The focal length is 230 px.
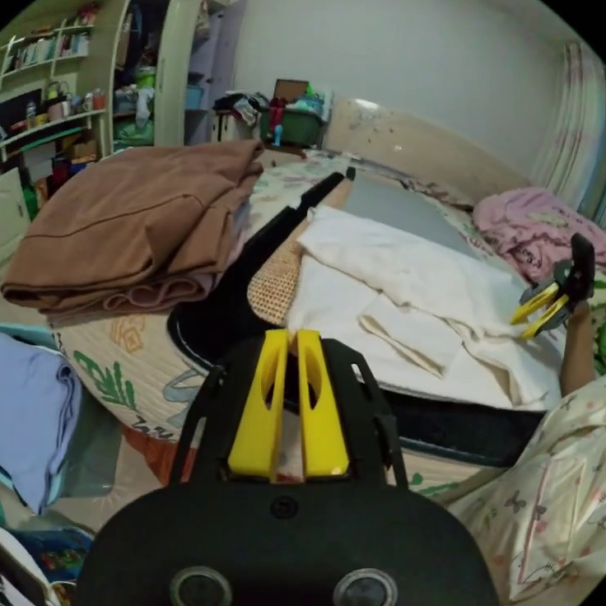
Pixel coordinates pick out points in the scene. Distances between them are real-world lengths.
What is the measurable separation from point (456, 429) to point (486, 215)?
1.865 m

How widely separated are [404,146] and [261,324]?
3094 millimetres

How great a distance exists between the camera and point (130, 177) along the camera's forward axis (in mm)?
297

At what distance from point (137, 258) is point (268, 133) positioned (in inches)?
113.61

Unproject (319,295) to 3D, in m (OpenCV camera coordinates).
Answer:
(0.027, -0.013, 0.367)

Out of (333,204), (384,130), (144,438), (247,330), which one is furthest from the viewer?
(384,130)

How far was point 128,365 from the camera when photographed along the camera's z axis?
0.301 metres

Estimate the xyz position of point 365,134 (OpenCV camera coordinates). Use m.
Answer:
(0.784, -2.093, 2.423)

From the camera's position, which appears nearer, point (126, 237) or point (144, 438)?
point (126, 237)

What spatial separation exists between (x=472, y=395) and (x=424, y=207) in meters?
1.439

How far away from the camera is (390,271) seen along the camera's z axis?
0.406 metres

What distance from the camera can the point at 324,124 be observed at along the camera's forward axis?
2.475 meters

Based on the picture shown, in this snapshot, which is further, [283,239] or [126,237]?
[283,239]

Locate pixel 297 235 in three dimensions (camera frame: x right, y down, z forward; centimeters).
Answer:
(-1.2, -16.5, 56.1)

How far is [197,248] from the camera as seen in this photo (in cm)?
22.5

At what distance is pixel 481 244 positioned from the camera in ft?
3.584

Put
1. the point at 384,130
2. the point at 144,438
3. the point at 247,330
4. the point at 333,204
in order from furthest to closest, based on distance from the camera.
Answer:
the point at 384,130, the point at 333,204, the point at 144,438, the point at 247,330

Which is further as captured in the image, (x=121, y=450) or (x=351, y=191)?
(x=351, y=191)

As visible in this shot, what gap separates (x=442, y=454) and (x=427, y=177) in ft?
10.229

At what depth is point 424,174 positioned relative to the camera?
2.419 m

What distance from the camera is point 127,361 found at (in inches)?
11.84

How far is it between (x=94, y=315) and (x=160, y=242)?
262 millimetres

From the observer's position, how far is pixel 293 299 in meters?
0.375
